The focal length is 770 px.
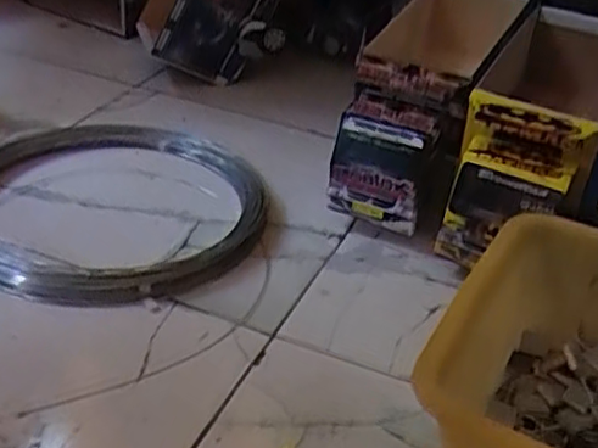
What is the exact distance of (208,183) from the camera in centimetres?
85.6

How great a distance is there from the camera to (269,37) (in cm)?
104.8

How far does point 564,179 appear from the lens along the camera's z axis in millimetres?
662

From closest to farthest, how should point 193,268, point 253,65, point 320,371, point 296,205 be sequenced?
1. point 320,371
2. point 193,268
3. point 296,205
4. point 253,65

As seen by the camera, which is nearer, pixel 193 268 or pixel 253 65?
pixel 193 268

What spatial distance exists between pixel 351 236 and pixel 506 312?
205mm

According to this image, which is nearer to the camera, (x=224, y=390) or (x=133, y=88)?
(x=224, y=390)

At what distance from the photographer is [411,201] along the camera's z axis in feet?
2.412

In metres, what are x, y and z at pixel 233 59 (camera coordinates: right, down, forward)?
(-0.097, -0.244, 1.133)

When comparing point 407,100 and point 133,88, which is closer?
point 407,100

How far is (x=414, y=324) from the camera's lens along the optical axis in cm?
67.9

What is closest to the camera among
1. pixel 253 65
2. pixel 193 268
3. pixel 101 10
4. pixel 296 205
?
pixel 193 268

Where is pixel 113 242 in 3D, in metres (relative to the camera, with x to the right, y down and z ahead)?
(-0.189, 0.019, 0.778)

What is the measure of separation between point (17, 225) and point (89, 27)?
0.561m

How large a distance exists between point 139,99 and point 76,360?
23.67 inches

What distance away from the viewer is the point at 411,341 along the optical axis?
0.665m

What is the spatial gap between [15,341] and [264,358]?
207mm

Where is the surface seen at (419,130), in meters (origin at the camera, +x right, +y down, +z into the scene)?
(0.116, -0.090, 0.739)

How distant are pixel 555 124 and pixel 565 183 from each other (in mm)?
52

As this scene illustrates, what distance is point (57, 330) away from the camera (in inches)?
25.24

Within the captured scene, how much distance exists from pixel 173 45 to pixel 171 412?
0.657m

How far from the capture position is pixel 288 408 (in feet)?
1.962

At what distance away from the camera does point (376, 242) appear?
776 millimetres
